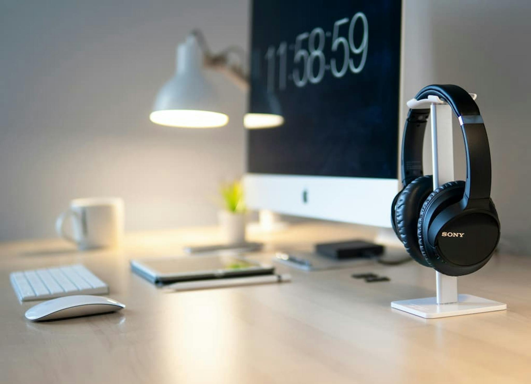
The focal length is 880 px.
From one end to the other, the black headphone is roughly 19.7 centimeters.
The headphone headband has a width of 13.0 centimeters.
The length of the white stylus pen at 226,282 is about 16.3 centimeters.
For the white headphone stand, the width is 12.3 centimeters.
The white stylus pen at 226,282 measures 1.0 centimeters across.
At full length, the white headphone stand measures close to 24.0 centimeters.
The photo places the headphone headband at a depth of 89.3 centimeters.
